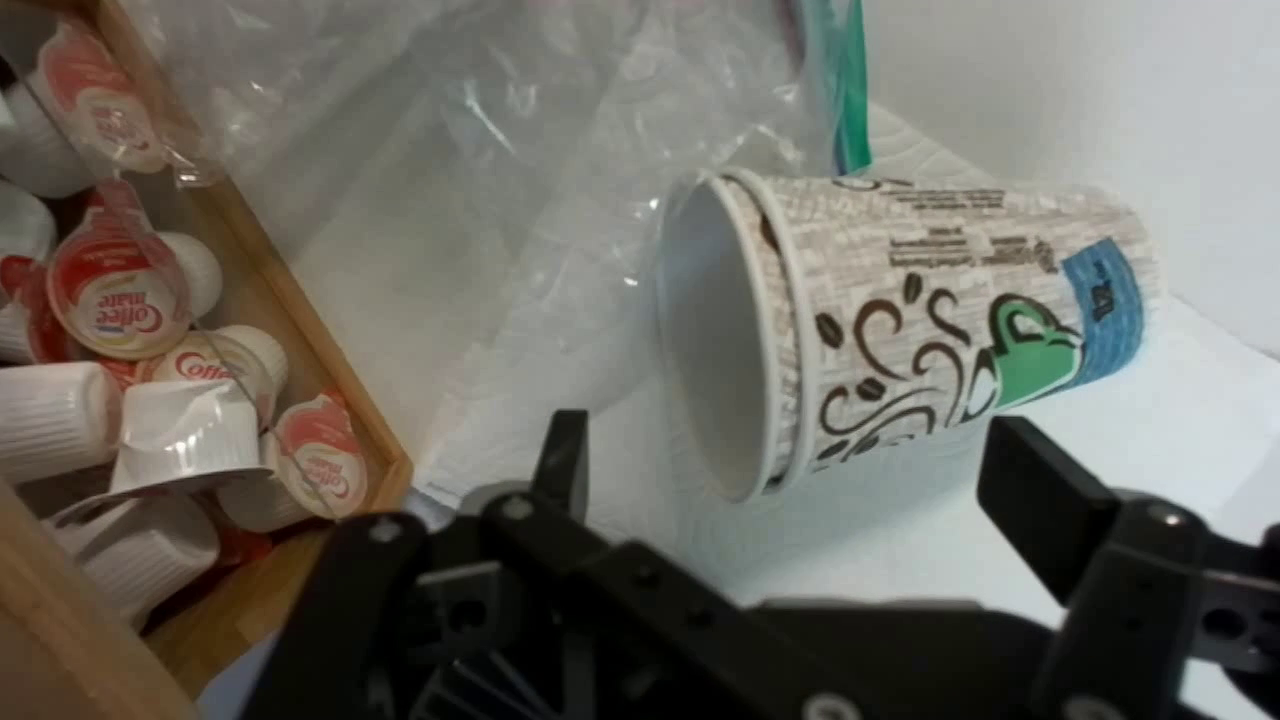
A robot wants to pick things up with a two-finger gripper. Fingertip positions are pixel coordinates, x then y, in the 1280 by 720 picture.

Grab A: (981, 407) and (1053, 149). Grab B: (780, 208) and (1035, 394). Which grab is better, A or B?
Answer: A

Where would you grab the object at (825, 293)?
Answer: [[893, 464], [939, 124]]

